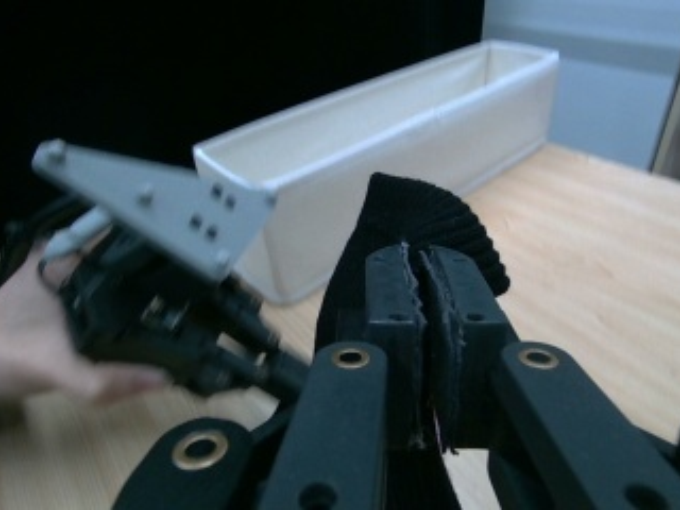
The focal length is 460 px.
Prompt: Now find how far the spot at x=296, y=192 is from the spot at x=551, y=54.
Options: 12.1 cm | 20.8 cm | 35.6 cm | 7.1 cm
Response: 35.6 cm

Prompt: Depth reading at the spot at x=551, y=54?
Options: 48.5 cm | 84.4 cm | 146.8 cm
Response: 48.5 cm

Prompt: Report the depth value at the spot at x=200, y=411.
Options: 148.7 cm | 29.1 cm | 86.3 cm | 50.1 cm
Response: 29.1 cm

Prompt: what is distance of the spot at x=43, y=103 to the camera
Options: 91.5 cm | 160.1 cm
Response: 91.5 cm

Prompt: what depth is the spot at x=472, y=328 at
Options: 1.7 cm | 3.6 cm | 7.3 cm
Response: 7.3 cm

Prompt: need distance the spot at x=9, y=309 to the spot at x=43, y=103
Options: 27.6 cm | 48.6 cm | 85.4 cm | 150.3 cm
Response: 85.4 cm

